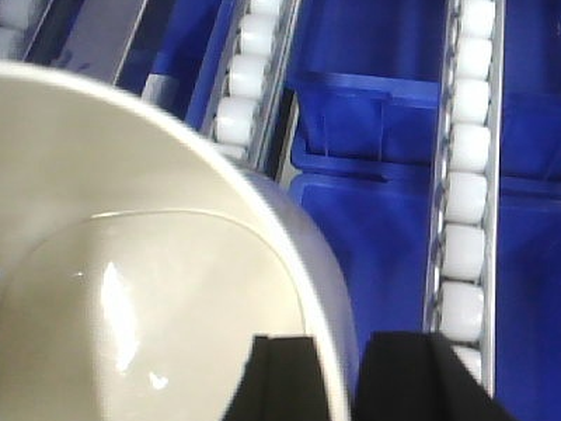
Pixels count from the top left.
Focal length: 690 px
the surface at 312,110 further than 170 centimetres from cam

No.

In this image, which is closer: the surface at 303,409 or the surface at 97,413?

That would be the surface at 303,409.

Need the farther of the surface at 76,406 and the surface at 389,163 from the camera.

The farther one is the surface at 389,163.

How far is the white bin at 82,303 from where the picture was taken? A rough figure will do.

It's about 18 centimetres away.

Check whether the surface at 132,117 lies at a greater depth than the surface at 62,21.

No.

